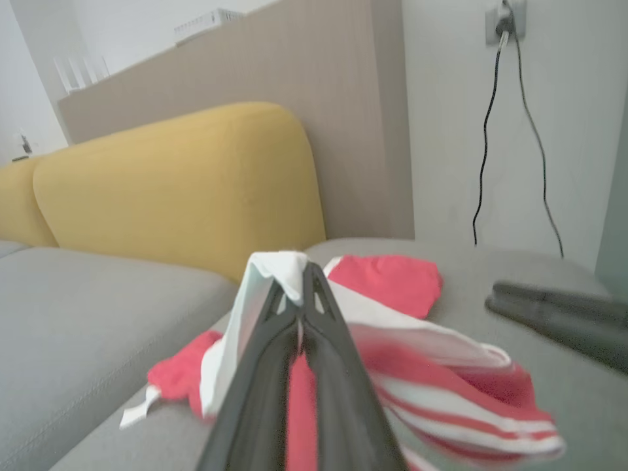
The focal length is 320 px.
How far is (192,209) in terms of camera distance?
73.3cm

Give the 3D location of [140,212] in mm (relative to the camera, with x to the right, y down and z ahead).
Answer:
(-473, -64, 846)

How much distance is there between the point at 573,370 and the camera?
1.001ft

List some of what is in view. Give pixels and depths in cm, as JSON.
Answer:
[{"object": "yellow padded backrest", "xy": [176, 183], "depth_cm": 73.1}]

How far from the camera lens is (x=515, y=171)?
86.0 cm

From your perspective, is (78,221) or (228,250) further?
(78,221)

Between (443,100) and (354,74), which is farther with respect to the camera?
(443,100)

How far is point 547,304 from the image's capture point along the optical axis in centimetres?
18.8

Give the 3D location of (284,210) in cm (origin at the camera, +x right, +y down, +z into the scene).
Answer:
(-7.0, -5.7, 74.0)

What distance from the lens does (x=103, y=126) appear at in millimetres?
1282

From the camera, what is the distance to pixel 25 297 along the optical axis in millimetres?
691

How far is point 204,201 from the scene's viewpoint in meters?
0.708

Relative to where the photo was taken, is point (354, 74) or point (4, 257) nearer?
point (354, 74)

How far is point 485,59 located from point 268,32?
53.4cm

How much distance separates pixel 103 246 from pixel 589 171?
4.633 feet

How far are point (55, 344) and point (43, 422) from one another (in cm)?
15.4

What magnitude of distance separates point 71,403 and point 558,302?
0.576m

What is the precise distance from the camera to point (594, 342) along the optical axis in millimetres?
153
